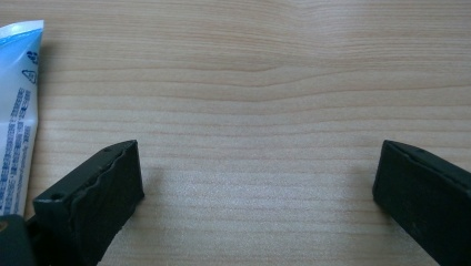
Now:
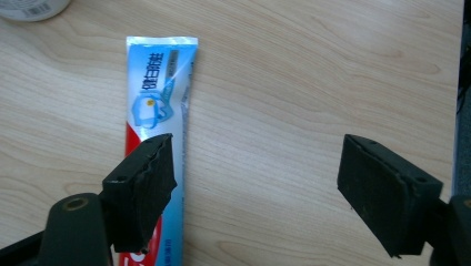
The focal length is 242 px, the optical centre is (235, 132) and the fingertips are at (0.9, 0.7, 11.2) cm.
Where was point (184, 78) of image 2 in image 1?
[14, 76]
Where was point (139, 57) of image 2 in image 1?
out of view
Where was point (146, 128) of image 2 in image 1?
out of view
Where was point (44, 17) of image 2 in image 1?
out of view
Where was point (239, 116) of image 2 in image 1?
[134, 115]
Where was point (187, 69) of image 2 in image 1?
[19, 63]
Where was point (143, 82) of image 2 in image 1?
out of view
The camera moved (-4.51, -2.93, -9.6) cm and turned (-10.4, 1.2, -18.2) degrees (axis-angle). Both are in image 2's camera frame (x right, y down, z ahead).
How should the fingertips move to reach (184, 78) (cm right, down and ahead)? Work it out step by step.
Same point in image 1: (14, 76)
Lens distortion: small
With the camera's turn undone = (14, 76) rotated by (10.4, -1.2, 18.2) degrees = (23, -51)
Parallax in x = 23 - 184 = -161 px
Pixels from centre = 23 - 235 = -212 px
Depth = (focal length * move right - pixels from centre * move ahead) / parallax = (242 * (-4.51) - (-212) * (-9.6)) / (-161) = (-1091.42 - 2035.2) / (-161) = -3126.62 / (-161) = 19.4 cm
Right of the camera = (x - centre x) * depth / focal length = (184 - 235) * 19.4 / 242 = -4.1 cm
Down from the camera = (y - centre y) * depth / focal length = (78 - 132) * 19.4 / 242 = -4.3 cm
From the fingertips = (right, down, depth) - fingertips = (-4.1, -4.3, 19.4) - (0.9, 0.7, 11.2) = (-5.0, -5.0, 8.2) cm
Would closing now pinch that exact spot? no
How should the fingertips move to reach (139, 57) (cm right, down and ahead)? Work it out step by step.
Same point in image 1: out of view, so can't triangulate
Depth by eye ~ 19.0 cm
Right of the camera = (x - centre x) * depth / focal length = (139 - 235) * 19.0 / 242 = -7.5 cm
Down from the camera = (y - centre y) * depth / focal length = (57 - 132) * 19.0 / 242 = -5.9 cm
From the fingertips = (right, down, depth) - fingertips = (-7.5, -5.9, 19.0) - (0.9, 0.7, 11.2) = (-8.4, -6.6, 7.8) cm
Would closing now pinch that exact spot? no
